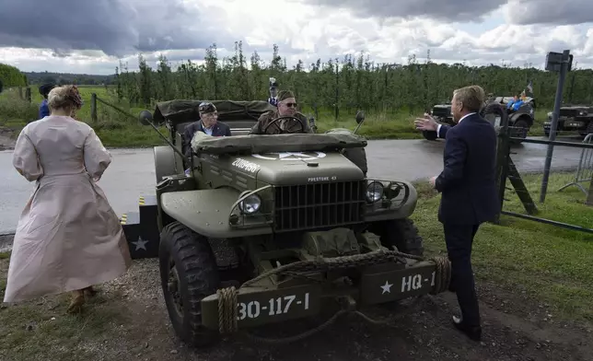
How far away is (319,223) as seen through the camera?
3645mm

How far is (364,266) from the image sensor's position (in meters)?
3.42

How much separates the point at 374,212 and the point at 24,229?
3.00 metres

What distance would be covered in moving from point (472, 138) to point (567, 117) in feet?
61.4

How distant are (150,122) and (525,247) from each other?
4.78 m

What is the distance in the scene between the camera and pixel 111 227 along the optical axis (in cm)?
443

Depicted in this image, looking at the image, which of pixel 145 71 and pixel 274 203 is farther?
pixel 145 71

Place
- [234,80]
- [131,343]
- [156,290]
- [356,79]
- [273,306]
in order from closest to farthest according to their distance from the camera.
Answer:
[273,306]
[131,343]
[156,290]
[234,80]
[356,79]

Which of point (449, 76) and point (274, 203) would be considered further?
point (449, 76)

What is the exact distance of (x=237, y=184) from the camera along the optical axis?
403 centimetres

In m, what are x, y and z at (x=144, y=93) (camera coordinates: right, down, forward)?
(-7.15, -4.08, 22.08)

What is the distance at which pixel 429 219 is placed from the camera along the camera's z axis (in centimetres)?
712

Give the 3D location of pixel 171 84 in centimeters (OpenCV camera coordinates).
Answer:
(-578, -446, 2180)

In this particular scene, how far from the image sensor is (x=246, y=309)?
3.10 metres

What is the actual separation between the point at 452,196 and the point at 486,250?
8.00ft

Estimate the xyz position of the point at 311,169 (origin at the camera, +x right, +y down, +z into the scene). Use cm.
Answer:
(12, -8, 359)

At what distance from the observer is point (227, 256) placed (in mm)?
5520

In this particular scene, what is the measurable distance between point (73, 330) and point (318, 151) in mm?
2646

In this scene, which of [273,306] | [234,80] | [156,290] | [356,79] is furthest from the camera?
[356,79]

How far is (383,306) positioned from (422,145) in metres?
12.1

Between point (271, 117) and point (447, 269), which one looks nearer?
point (447, 269)

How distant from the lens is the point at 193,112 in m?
7.27

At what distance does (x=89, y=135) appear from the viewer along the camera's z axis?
4.23 meters
